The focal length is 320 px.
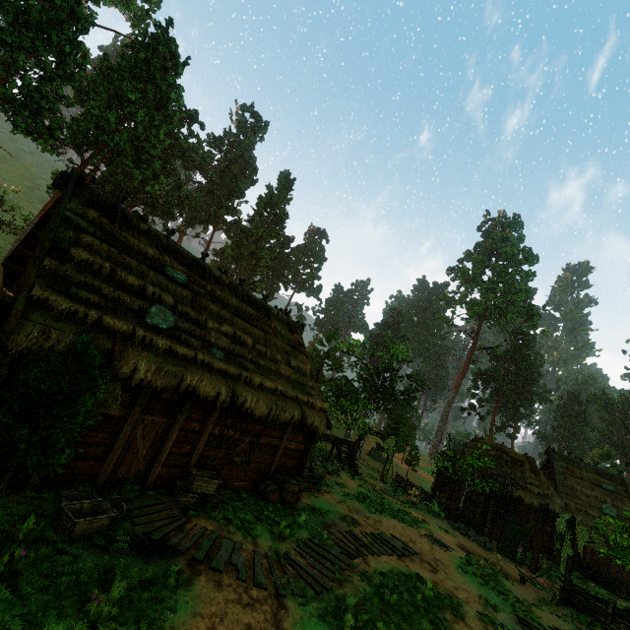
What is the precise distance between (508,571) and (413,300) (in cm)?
6334

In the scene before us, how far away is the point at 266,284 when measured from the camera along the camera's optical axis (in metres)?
59.6

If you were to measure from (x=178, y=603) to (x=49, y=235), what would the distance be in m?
9.02

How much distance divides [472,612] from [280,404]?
9.20 meters

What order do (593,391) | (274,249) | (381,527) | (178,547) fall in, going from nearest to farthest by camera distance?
(178,547), (381,527), (274,249), (593,391)

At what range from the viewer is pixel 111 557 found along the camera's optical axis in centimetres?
625

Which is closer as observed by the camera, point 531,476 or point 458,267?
point 531,476

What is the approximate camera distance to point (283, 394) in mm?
13477

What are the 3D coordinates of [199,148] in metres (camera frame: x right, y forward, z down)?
(-17.87, 48.66, -25.77)

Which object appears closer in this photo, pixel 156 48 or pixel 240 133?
pixel 156 48

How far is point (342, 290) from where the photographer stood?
232 ft

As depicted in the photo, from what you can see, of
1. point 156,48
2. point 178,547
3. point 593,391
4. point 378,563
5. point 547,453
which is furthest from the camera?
point 593,391

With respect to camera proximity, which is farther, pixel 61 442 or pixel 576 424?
pixel 576 424

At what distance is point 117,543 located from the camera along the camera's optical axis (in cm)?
665

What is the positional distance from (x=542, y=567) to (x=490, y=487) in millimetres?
4743

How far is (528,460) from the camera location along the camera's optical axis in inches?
995

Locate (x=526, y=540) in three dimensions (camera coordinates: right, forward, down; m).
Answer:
(12.23, 18.25, 13.09)

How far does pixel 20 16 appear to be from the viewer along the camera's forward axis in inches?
899

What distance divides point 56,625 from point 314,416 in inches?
414

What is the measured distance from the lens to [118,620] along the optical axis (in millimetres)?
5035

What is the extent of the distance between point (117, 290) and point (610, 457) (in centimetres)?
5395

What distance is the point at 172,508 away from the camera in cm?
892

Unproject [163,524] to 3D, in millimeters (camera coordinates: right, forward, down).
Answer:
(-3794, 7910, 5253)
